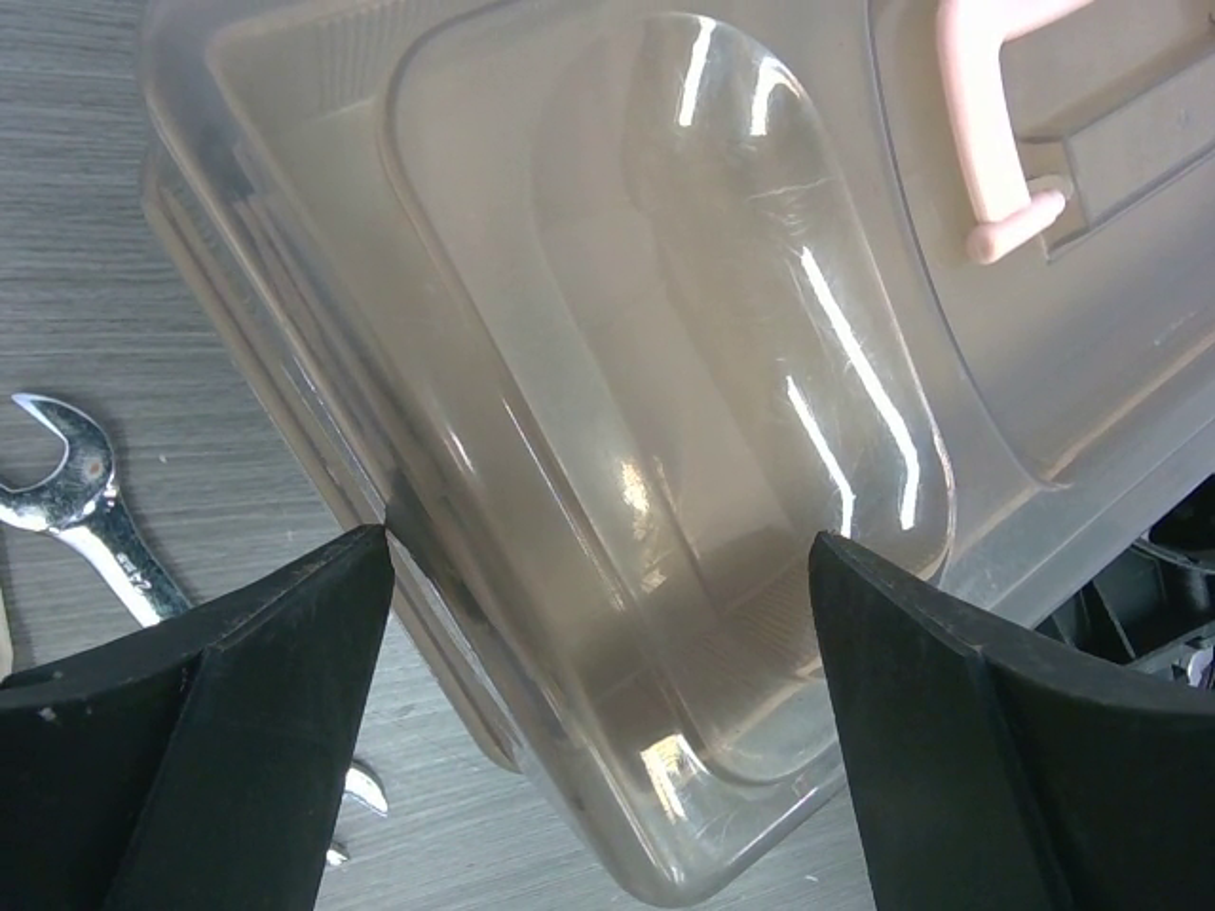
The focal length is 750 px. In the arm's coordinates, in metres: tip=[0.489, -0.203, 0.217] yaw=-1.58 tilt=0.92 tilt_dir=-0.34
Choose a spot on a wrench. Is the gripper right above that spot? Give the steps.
Wrench: pixel (78, 507)
Going straight down, the gripper lands at: (596, 543)
Offset right in the picture ~ -0.128 m
Offset up in the picture ~ -0.008 m (measured parallel to the ground, though from here the point appears above the landing spot)
Picture right, in the arm's axes = (cos(yaw), sin(yaw)) = (cos(-1.58), sin(-1.58)) = (-0.009, -1.000)
Picture up, in the arm's axes = (-sin(yaw), cos(yaw)) = (1.000, -0.009)
Move = offset right * picture right + offset up * picture up = -0.128 * (-0.009, -1.000) + (-0.008) * (1.000, -0.009) = (-0.007, 0.128) m
Target = tip + move = (0.489, -0.203) + (-0.007, 0.128) = (0.482, -0.075) m
Length of the move = sqrt((-0.007)**2 + 0.128**2) = 0.128 m
Lined up (within 0.02 m)? 0.128 >= 0.02, so no
